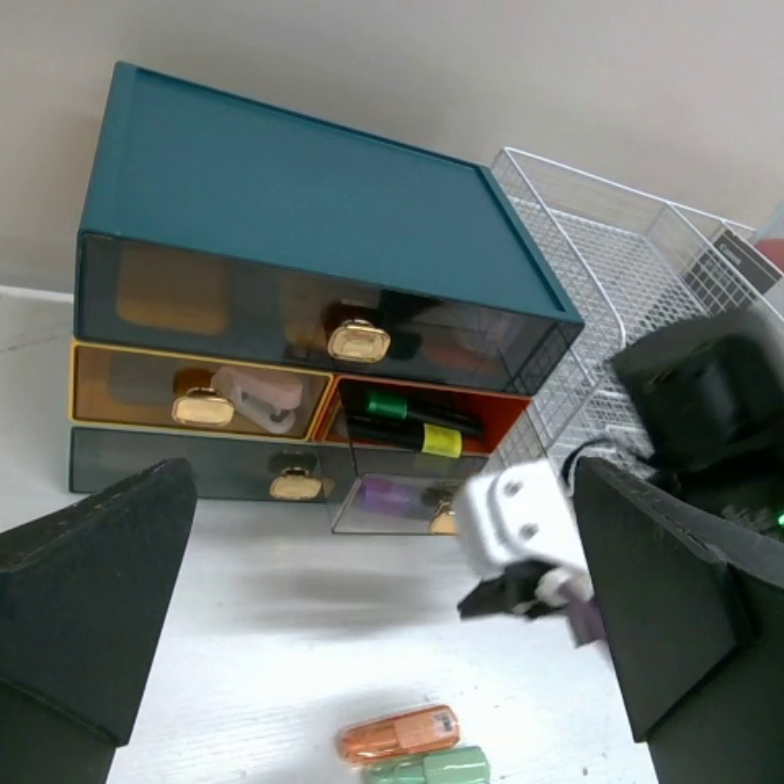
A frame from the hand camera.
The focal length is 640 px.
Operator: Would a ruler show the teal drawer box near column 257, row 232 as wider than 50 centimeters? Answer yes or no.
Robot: no
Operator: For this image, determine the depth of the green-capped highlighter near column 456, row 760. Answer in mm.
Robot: 430
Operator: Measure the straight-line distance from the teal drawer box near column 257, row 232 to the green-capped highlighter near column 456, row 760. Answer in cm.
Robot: 36.9
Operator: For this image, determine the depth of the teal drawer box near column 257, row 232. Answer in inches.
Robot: 15.1
